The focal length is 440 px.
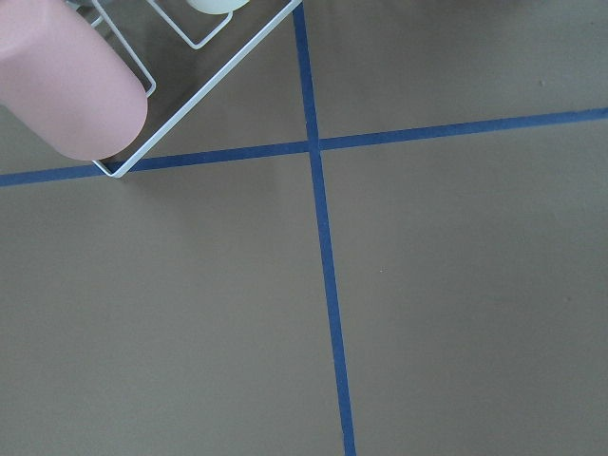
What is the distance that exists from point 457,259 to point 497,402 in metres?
0.130

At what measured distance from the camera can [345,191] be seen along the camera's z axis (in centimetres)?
38.3

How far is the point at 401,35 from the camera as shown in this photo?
0.383 metres

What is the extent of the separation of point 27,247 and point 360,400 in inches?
12.38

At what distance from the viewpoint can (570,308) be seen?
0.388 meters

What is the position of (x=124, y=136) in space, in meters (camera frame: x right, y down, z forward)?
(-0.123, -0.065, 0.303)

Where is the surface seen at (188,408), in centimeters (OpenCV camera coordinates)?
(-10.0, 15.2, 38.0)

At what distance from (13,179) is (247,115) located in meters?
0.206

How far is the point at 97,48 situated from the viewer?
10.19 inches

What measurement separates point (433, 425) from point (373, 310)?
114mm

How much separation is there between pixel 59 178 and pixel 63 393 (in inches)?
7.26

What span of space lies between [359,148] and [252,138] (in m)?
0.093

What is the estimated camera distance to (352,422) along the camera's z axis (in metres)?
0.383

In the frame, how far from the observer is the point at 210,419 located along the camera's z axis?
1.247ft

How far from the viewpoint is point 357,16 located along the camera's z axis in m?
0.382

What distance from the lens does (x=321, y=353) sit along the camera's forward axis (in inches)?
15.06

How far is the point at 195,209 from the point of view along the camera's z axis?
0.379 metres

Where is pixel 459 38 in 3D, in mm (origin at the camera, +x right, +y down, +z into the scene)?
(135, -167, 384)
